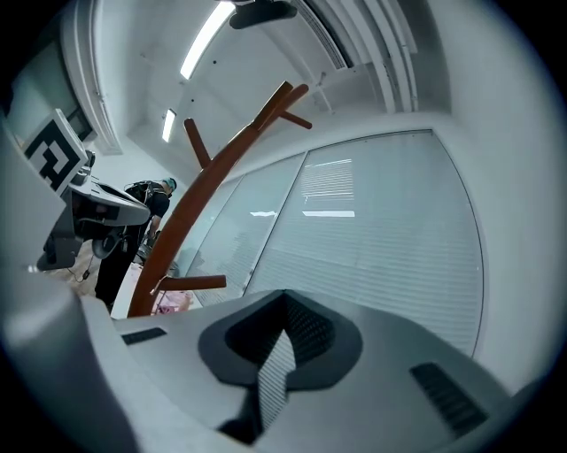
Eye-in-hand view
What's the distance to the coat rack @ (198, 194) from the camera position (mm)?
147 mm.
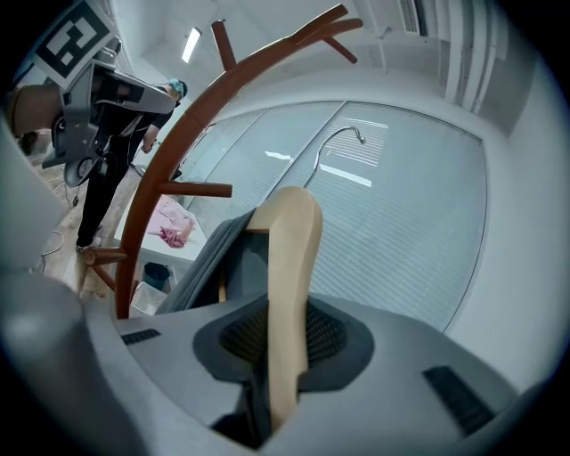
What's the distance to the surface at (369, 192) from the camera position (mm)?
506 mm.
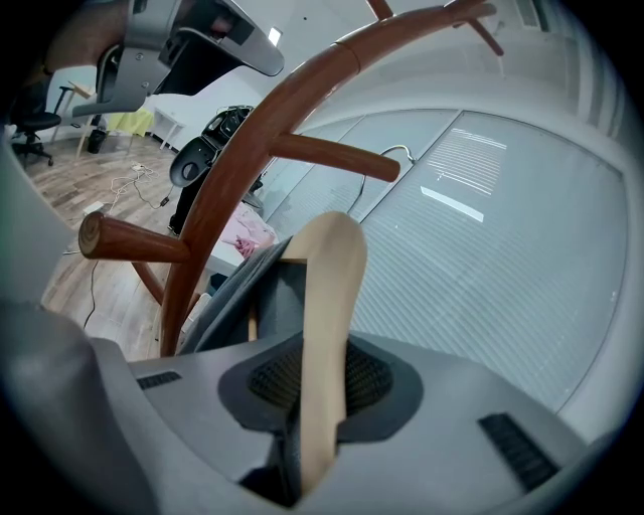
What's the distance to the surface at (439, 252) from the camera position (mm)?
436 mm.
